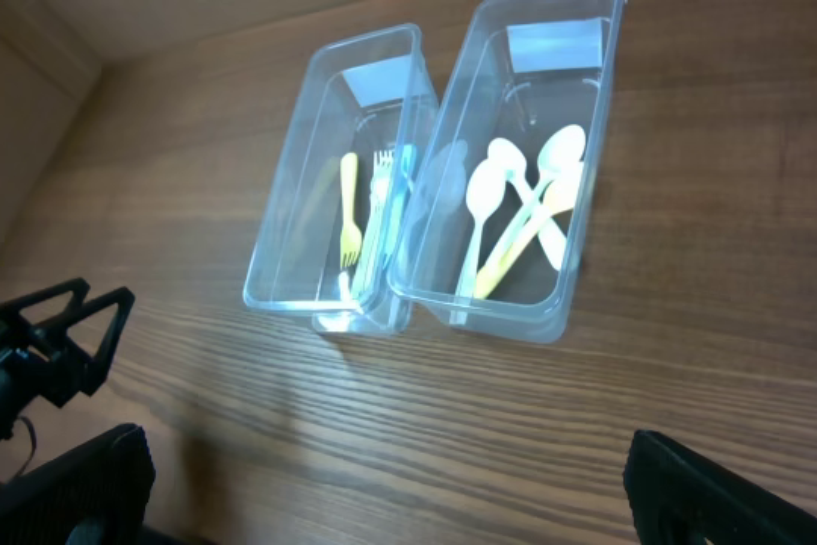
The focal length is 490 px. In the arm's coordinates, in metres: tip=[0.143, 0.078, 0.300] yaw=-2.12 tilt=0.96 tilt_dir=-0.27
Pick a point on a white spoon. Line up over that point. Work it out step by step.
White spoon: pixel (504, 153)
Where the gripper would land: (549, 505)
Error right in the image ≈ 0.002 m
Error up in the image ≈ 0.315 m
Image right, in the arm's axes = (cos(yaw), sin(yaw)) = (cos(-2.12), sin(-2.12)) = (-0.522, -0.853)
Image up, in the arm's axes = (-sin(yaw), cos(yaw)) = (0.853, -0.522)
Move = error right × image right + error up × image up = 0.002 × (-0.522, -0.853) + 0.315 × (0.853, -0.522) = (0.268, -0.166) m
Goal = tip + move = (0.143, 0.078) + (0.268, -0.166) = (0.411, -0.088) m
Length of the move = √(0.268² + (-0.166)²) = 0.315 m
Lined up before the move (within 0.02 m)? 0.315 ≥ 0.02, so no
